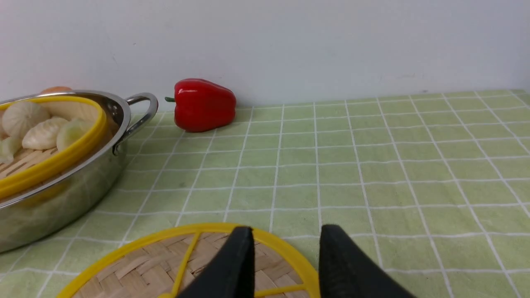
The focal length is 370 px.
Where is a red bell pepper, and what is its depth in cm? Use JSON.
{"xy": [205, 100], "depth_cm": 48.8}
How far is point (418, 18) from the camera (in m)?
0.481
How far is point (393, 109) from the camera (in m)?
0.499
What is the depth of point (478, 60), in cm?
50.5
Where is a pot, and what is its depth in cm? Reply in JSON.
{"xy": [37, 211], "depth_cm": 31.3}
